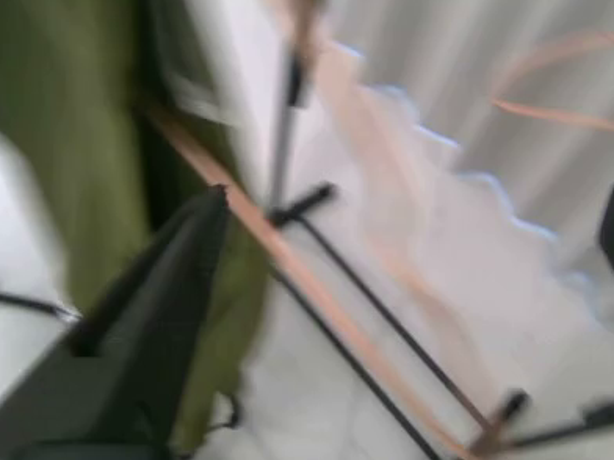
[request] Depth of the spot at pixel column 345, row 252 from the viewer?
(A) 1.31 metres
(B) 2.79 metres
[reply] (A) 1.31 metres
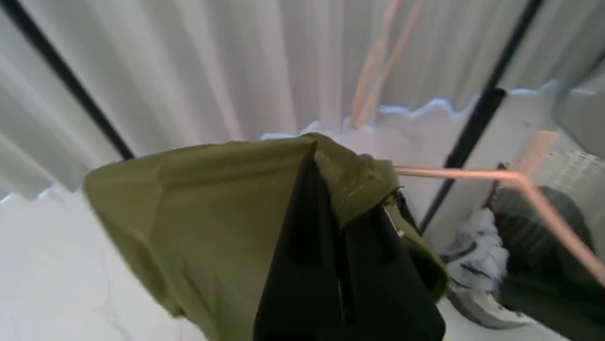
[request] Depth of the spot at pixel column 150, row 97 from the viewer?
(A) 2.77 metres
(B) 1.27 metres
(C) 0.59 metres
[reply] (B) 1.27 metres
